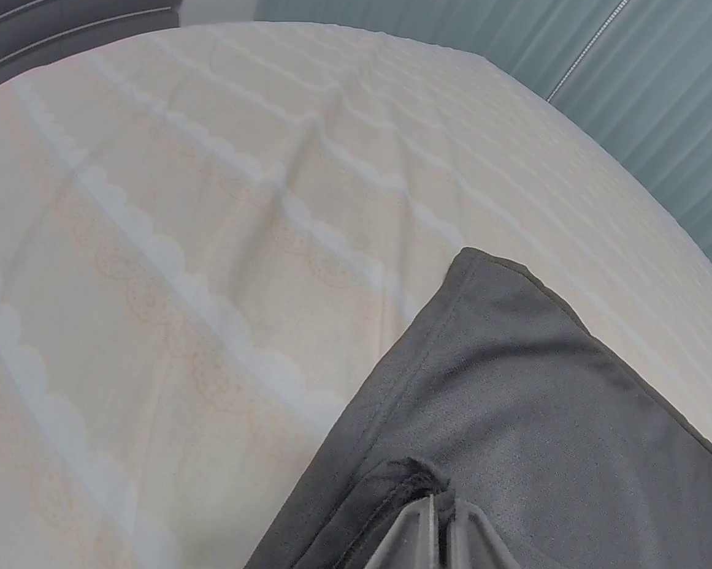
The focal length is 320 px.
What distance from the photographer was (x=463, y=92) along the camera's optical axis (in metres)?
0.505

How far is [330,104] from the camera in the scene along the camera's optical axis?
292 millimetres

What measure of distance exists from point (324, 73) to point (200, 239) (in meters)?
0.294

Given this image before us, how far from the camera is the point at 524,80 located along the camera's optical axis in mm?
1125

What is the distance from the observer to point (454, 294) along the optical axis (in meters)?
0.170

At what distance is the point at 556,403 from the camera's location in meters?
0.142

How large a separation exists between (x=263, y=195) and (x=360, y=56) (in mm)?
393

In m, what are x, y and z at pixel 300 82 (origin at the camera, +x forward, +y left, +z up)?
(0.314, 0.065, 0.207)

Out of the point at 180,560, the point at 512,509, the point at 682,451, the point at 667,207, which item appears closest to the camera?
the point at 180,560

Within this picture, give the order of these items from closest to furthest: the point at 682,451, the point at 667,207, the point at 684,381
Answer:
the point at 682,451 < the point at 684,381 < the point at 667,207

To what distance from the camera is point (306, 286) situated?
15.7 cm

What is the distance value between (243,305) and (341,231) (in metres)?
0.072

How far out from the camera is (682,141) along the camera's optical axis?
2.702ft

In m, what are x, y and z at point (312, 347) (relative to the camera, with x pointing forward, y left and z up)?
(0.138, 0.019, -0.027)

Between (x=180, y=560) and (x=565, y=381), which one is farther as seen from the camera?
(x=565, y=381)

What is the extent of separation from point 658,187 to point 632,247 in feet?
3.699

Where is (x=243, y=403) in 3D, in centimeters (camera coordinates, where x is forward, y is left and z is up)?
(11.6, 4.4, -4.3)

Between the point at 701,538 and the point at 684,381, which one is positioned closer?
the point at 701,538

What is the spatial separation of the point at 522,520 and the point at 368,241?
165 millimetres

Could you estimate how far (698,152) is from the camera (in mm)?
795

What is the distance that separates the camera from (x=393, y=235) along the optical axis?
0.197m

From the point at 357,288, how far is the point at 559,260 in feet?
0.646
